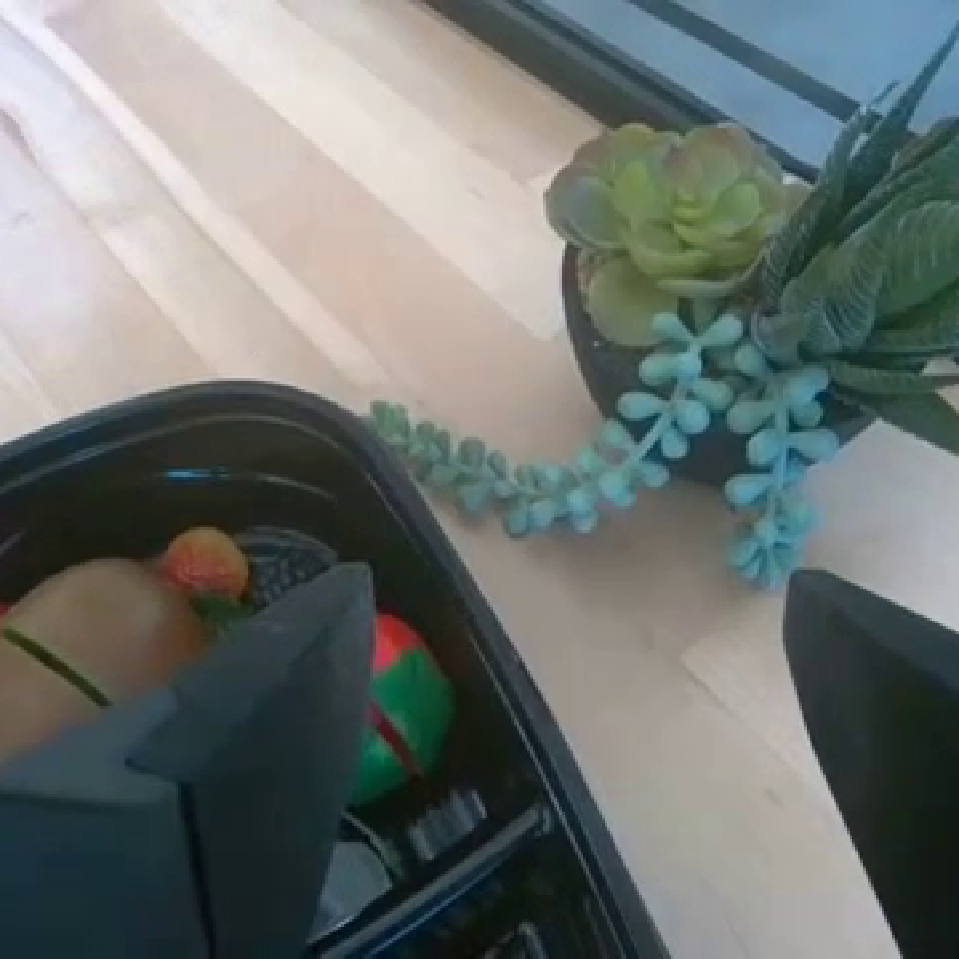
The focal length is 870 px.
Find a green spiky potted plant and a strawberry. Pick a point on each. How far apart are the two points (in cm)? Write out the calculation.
Green spiky potted plant: at (779, 297), depth ≈ 20.2 cm
Strawberry: at (203, 563), depth ≈ 22.7 cm
Gap in the image plane ≈ 15.7 cm
Depth gap = 22.7 − 20.2 = 2.5 cm
Straight-line distance = √(gap in the image plane² + depth gap²) = √(15.7² + 2.5²) = 15.9 cm
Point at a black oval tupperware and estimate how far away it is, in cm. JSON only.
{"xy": [222, 454], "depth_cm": 23.5}
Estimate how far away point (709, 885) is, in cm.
20.7
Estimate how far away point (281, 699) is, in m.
0.074
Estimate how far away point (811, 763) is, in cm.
22.1
